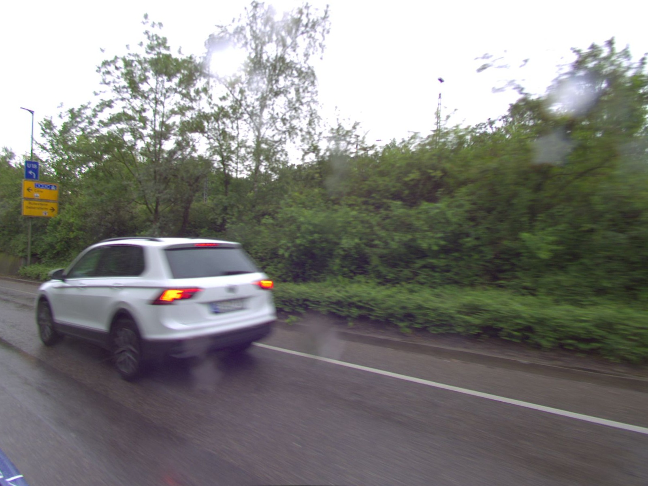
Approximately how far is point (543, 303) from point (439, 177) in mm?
4602

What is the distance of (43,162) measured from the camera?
869 inches

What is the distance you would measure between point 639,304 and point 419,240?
138 inches

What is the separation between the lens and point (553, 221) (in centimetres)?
604

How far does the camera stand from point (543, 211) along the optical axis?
6702mm

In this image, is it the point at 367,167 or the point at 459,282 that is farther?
the point at 367,167

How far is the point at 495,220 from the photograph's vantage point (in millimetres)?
7131

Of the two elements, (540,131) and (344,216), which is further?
(344,216)

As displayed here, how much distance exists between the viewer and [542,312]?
204 inches

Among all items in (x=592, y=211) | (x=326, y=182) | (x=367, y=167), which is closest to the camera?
(x=592, y=211)

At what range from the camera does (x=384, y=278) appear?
7762 millimetres

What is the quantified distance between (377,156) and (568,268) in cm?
638

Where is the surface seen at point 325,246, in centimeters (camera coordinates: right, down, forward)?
(4, 8, 904)

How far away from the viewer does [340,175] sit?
41.3 ft

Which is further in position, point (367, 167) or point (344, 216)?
point (367, 167)

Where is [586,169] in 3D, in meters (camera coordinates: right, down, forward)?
(3.95, -1.08, 6.32)

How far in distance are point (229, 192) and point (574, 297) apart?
9.98 m

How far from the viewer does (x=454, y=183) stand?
28.5 ft

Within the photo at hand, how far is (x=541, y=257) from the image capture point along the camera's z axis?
240 inches

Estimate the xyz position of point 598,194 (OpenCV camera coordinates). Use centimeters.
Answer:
(405, -70, 621)

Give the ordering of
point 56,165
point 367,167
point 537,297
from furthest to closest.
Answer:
point 56,165 > point 367,167 > point 537,297

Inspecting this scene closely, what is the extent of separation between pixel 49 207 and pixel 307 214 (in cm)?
1728

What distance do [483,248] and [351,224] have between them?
8.65 feet
